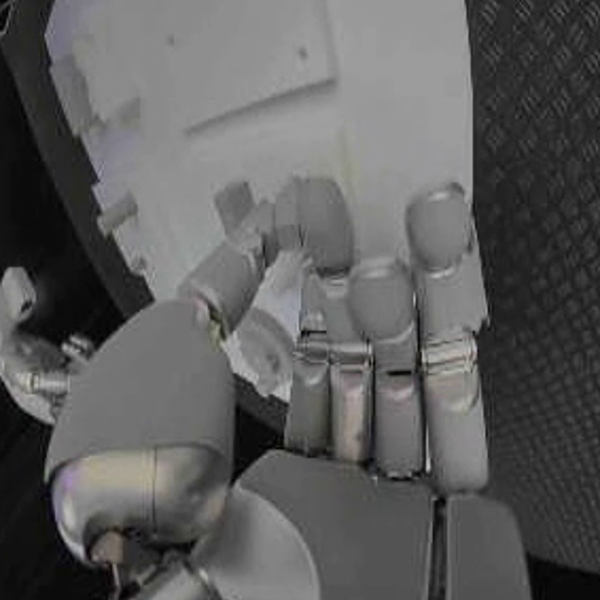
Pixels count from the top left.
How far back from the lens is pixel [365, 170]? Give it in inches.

4.7 inches

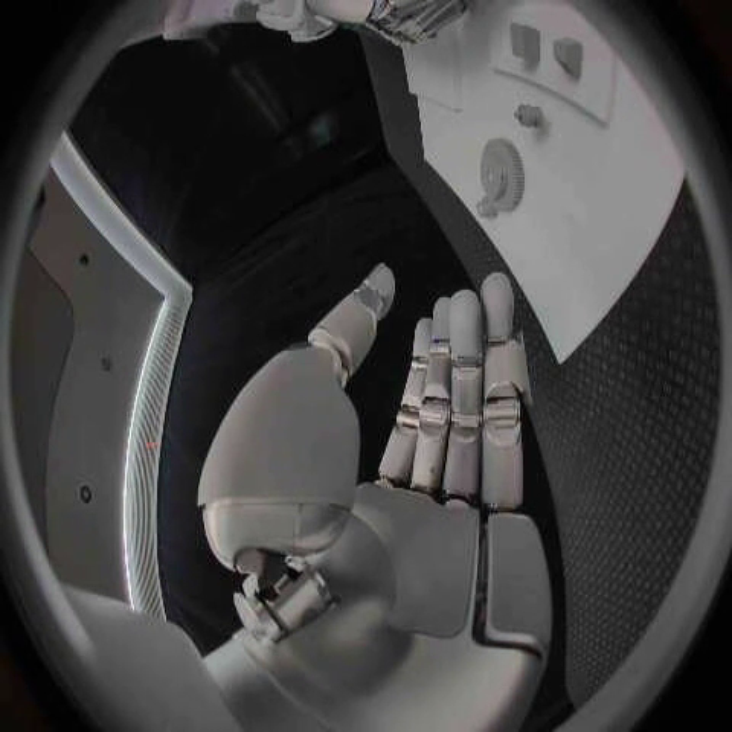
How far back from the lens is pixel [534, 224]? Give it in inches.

5.4 inches

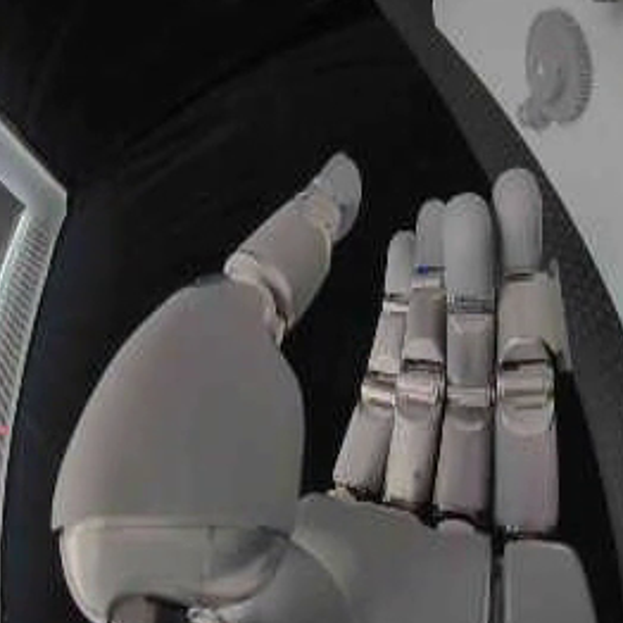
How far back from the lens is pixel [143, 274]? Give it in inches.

55.2 inches

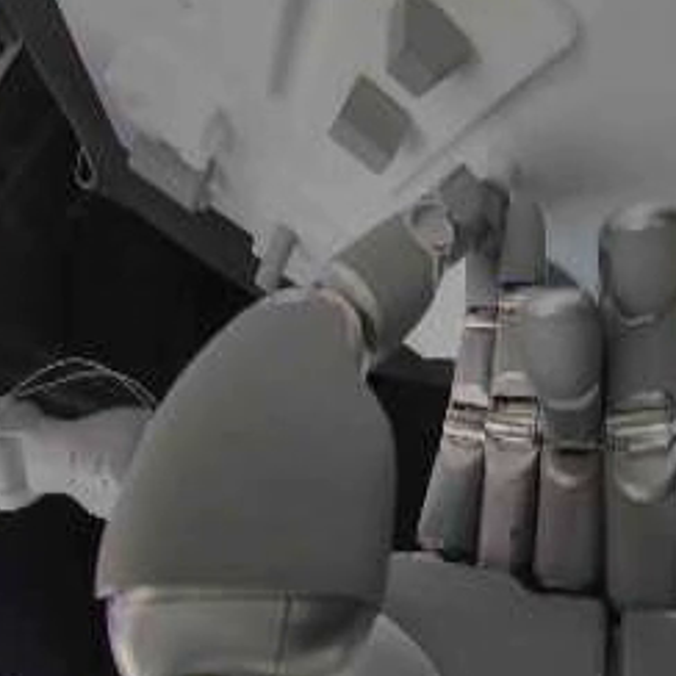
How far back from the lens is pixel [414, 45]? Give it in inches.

2.9 inches

